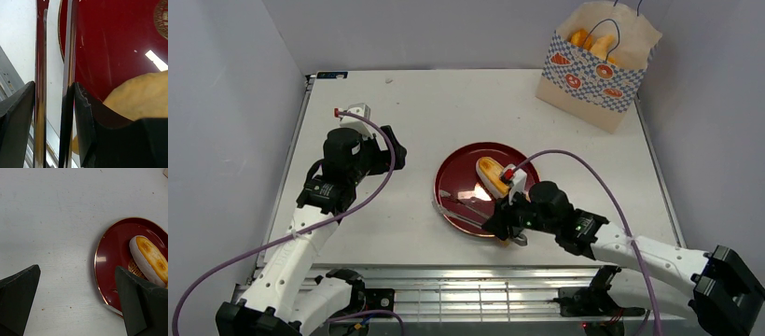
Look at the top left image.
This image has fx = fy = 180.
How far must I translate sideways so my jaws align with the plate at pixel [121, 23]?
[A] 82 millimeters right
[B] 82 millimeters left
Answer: [A]
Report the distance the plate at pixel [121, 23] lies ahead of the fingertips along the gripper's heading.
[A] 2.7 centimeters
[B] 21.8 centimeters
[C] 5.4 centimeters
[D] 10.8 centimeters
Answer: [D]
